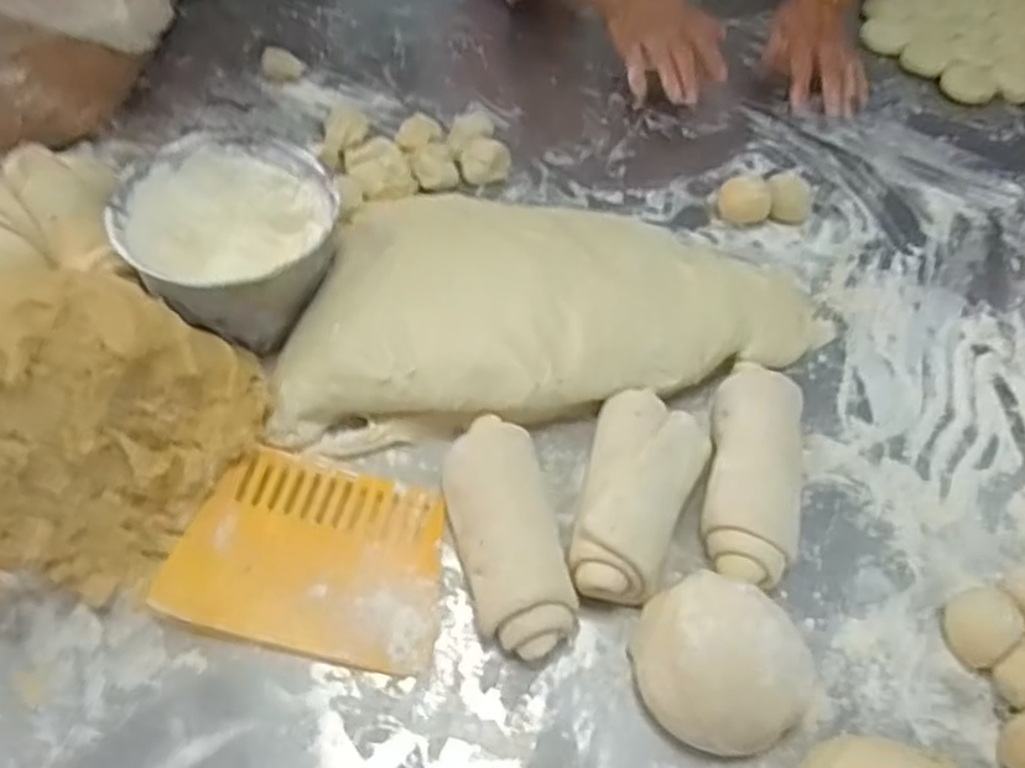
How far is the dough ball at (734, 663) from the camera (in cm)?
47.0
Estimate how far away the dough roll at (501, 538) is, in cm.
51.3
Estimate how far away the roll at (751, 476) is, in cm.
55.9
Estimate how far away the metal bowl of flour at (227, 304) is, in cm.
60.0
